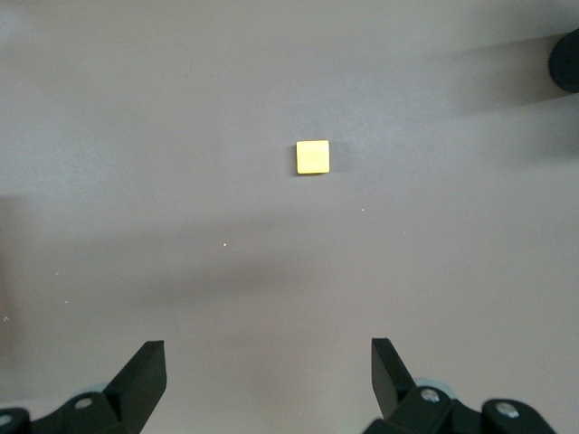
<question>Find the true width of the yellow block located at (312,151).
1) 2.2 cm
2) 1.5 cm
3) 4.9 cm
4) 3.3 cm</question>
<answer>3</answer>
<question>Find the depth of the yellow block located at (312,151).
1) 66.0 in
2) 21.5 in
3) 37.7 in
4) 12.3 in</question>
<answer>2</answer>
